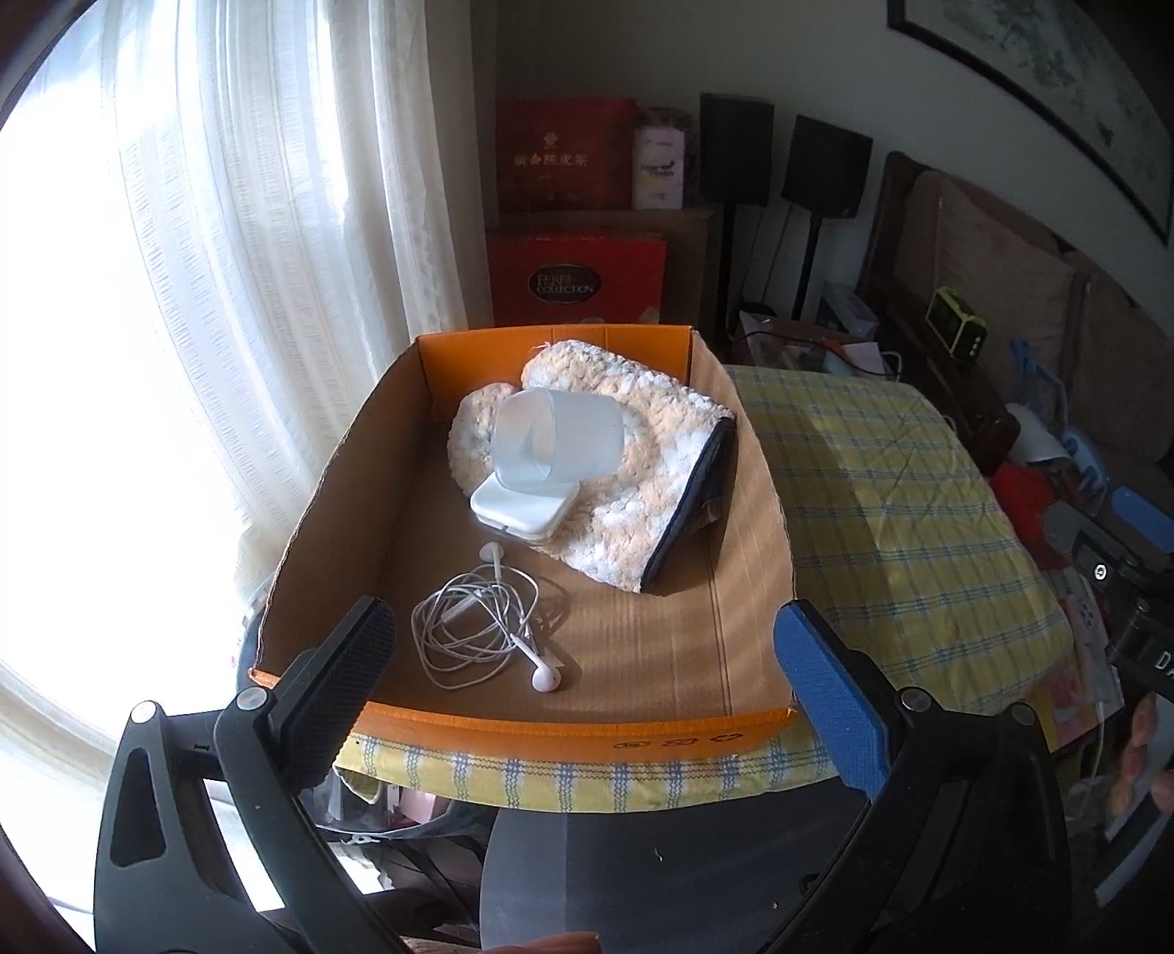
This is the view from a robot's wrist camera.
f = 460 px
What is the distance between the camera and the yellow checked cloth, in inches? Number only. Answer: 11.7
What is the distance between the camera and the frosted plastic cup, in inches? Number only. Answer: 11.0
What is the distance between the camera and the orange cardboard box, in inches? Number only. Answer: 9.6
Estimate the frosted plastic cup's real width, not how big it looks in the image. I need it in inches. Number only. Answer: 2.2
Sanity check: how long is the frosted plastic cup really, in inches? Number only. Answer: 3.5
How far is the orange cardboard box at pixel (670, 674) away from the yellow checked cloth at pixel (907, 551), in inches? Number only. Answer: 8.9
